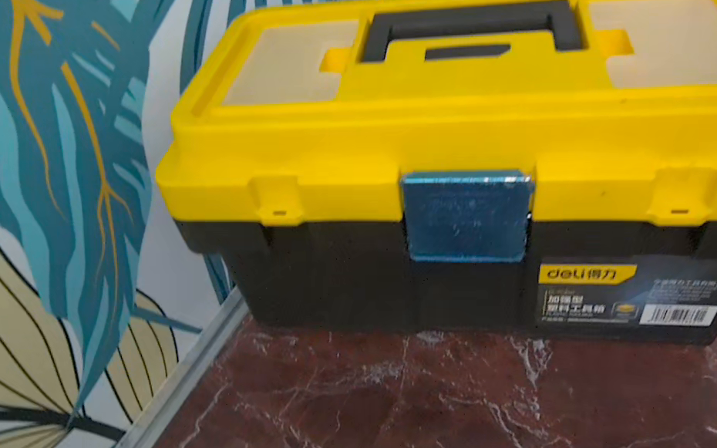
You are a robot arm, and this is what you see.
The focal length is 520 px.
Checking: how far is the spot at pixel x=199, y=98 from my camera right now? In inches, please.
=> 12.0
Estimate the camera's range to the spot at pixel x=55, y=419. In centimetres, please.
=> 36.0
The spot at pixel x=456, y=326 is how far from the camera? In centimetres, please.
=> 36.6
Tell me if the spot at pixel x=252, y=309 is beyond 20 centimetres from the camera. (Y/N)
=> Y
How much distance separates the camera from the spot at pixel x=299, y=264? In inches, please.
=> 13.1
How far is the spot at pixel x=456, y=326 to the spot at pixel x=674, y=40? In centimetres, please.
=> 21.1
